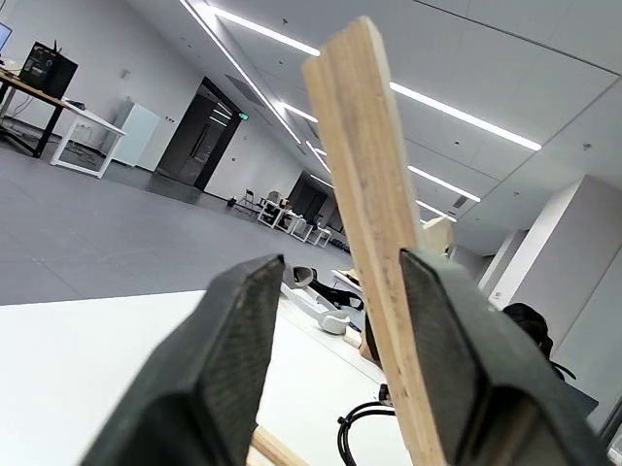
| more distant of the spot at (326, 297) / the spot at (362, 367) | the spot at (326, 297) |
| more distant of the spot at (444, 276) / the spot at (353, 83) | the spot at (353, 83) |
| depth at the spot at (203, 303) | 68 millimeters |
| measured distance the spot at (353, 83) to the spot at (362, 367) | 757 millimeters |
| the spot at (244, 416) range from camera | 72 millimeters |
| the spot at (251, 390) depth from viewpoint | 75 millimeters |
